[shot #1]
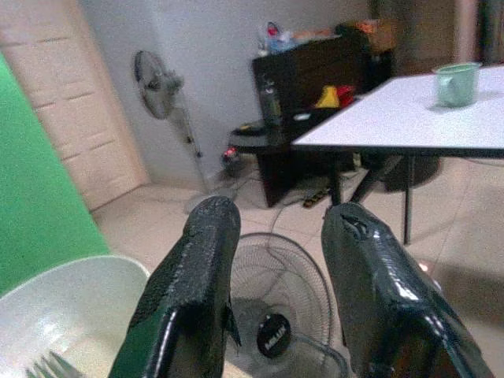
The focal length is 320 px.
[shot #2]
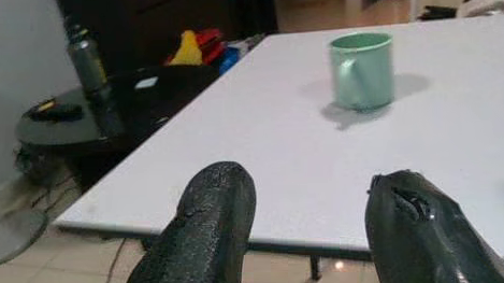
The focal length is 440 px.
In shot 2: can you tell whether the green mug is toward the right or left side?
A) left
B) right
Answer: B) right
